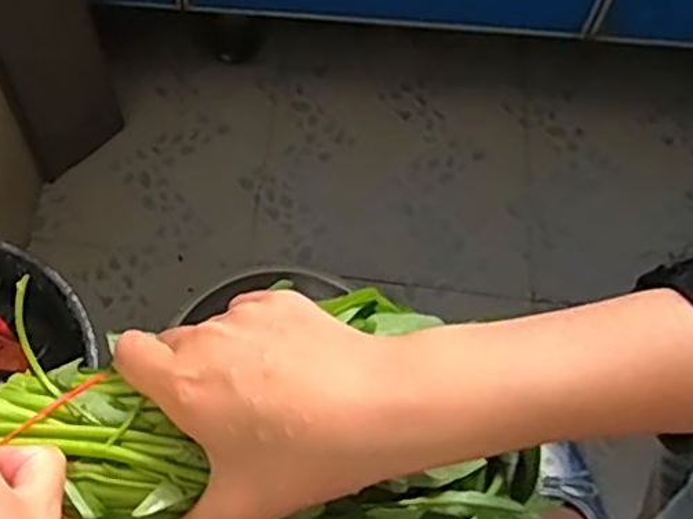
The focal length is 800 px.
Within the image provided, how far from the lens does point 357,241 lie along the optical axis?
90.9 cm

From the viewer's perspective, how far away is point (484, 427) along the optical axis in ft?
0.901

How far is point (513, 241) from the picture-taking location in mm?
942

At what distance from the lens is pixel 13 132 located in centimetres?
81.9

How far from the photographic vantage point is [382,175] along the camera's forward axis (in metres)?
0.971

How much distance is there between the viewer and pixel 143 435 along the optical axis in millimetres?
315

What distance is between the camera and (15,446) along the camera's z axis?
11.93 inches

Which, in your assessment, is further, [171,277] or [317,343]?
[171,277]

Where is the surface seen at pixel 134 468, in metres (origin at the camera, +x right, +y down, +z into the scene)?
(-0.086, 0.084, 0.311)

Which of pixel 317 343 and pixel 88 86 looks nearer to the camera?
pixel 317 343

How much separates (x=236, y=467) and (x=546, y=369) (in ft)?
0.374

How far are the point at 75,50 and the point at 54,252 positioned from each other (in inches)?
8.73

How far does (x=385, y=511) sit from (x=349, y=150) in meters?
0.688

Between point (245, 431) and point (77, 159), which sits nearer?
point (245, 431)

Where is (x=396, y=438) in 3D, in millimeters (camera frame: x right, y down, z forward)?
(15, 61, 278)

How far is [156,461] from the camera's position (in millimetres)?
312

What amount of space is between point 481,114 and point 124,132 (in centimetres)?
44.1

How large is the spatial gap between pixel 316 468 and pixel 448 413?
5.0 cm

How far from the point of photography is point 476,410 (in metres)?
0.274

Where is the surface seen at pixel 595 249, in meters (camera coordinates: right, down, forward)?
(0.265, -0.010, 0.946)

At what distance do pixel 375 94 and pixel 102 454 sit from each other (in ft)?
2.612
